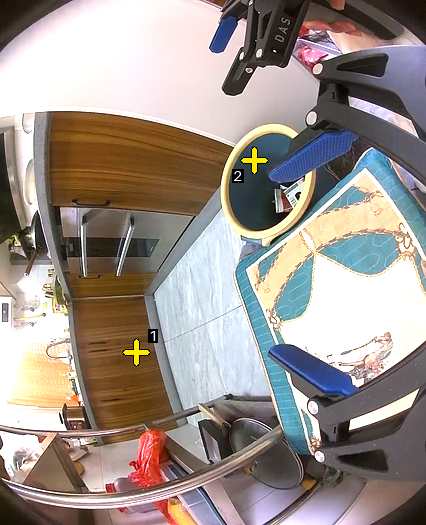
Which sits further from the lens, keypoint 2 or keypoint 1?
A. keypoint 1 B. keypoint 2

A

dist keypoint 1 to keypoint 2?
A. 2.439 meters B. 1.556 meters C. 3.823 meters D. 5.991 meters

B

